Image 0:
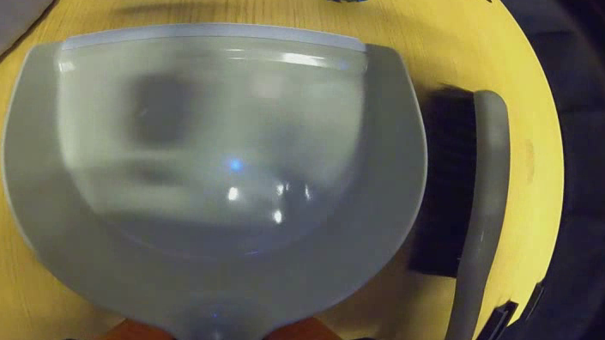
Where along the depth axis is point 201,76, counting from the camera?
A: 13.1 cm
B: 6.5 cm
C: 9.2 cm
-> A: 13.1 cm
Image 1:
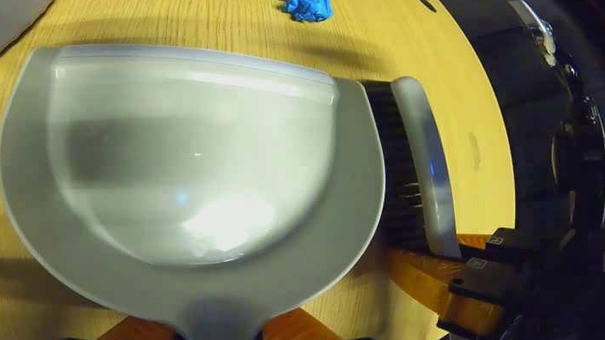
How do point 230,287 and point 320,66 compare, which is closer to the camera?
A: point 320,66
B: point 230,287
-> B: point 230,287
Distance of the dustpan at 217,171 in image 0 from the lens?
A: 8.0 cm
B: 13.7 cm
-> B: 13.7 cm
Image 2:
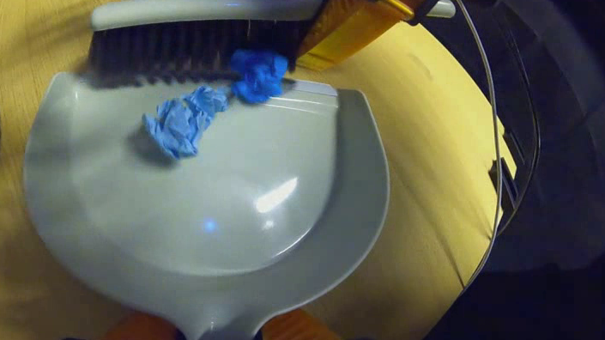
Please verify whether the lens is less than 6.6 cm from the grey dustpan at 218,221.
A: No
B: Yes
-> A: No
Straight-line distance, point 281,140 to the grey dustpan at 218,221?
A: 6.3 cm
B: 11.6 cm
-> A: 6.3 cm
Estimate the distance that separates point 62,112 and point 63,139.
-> 1.7 cm
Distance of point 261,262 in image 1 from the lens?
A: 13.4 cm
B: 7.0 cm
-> A: 13.4 cm
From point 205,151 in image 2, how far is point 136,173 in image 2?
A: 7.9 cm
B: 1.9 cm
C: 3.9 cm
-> C: 3.9 cm
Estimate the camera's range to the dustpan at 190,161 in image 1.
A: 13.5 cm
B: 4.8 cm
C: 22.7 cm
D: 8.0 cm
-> A: 13.5 cm
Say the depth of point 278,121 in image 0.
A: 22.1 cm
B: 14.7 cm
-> B: 14.7 cm
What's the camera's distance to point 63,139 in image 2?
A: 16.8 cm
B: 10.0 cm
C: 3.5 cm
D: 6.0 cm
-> B: 10.0 cm
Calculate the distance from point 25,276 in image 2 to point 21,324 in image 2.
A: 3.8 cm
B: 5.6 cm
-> A: 3.8 cm
